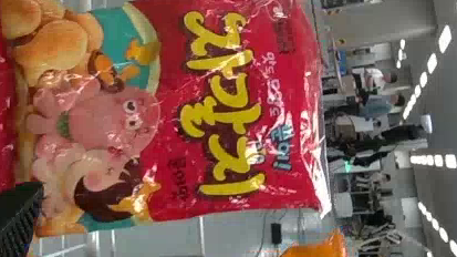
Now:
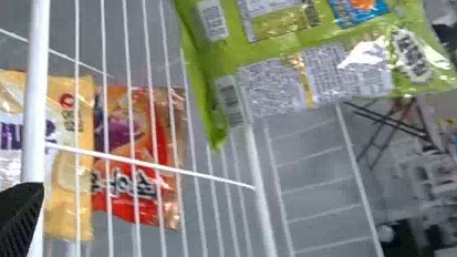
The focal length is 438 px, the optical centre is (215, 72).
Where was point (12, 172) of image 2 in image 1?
out of view
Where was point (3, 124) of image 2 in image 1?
out of view
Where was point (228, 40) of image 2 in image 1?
out of view
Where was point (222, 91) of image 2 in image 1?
out of view
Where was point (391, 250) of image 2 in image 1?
hidden
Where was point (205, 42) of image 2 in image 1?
out of view
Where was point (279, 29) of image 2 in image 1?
out of view
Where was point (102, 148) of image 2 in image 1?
out of view
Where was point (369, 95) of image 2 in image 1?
out of view
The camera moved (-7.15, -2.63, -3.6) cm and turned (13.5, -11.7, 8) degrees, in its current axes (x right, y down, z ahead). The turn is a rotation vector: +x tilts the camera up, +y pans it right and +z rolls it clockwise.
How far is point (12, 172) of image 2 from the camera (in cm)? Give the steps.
Match in image 1: out of view, so can't triangulate
Depth: about 40.4 cm
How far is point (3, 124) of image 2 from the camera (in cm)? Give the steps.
Match in image 1: out of view, so can't triangulate
Depth: about 41.7 cm
